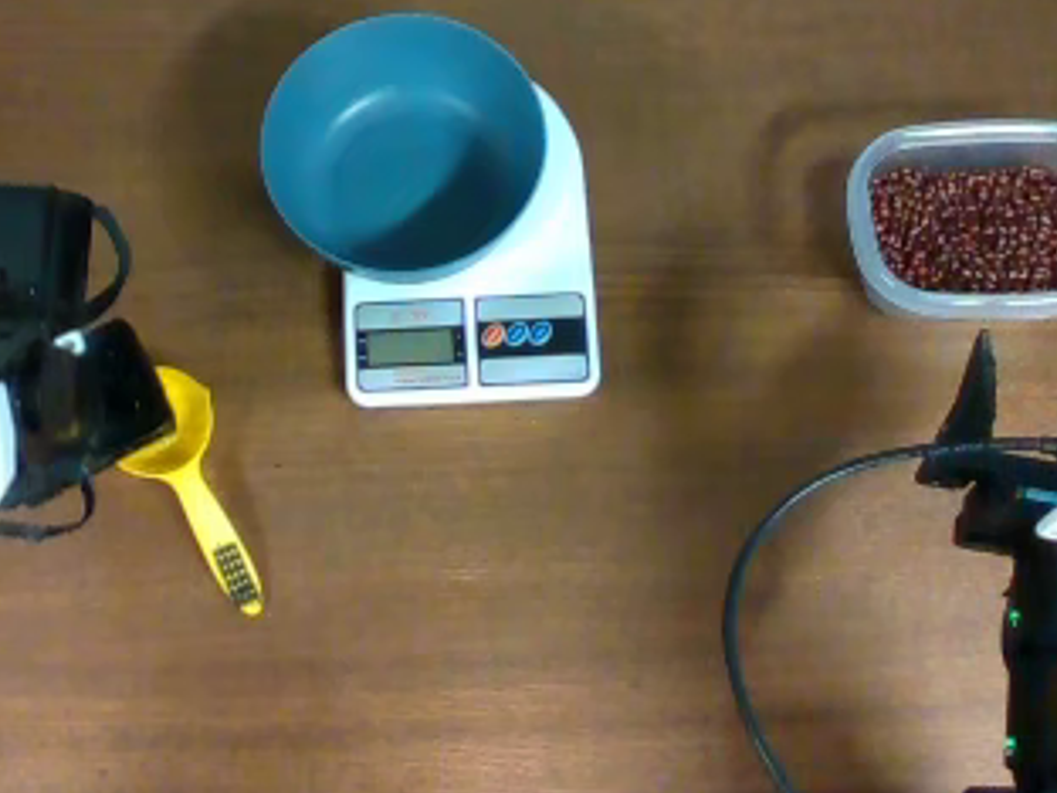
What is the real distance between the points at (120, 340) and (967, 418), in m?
0.424
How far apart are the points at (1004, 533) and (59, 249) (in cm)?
46.2
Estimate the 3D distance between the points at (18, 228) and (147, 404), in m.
0.145
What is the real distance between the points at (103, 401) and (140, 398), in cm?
2.7
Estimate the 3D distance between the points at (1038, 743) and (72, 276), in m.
0.476
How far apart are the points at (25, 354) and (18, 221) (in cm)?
8.8
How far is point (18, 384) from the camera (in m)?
0.627
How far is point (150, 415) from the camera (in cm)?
80.5
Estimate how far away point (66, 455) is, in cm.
75.9
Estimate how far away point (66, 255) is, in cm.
72.4
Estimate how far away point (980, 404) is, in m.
0.727
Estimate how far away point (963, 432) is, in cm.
71.4
